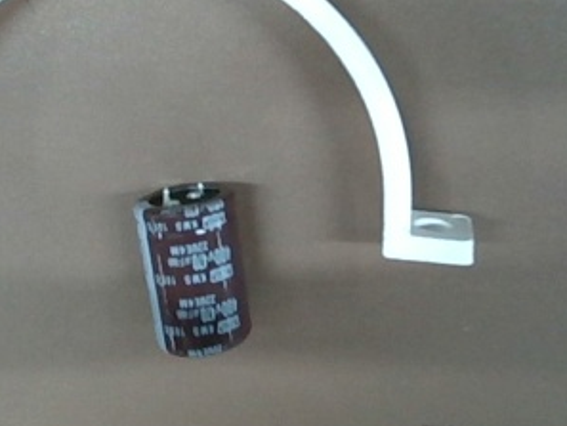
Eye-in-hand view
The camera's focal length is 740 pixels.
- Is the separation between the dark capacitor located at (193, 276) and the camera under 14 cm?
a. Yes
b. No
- b
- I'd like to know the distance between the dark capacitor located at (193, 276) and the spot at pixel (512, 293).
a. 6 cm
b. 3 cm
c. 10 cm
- c
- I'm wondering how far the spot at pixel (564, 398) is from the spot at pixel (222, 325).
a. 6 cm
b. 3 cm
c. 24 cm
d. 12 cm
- d
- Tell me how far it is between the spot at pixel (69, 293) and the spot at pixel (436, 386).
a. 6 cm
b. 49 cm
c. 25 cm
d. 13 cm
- d
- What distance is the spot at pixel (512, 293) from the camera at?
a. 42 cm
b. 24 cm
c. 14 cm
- b
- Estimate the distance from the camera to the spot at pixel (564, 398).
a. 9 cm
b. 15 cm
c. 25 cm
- c
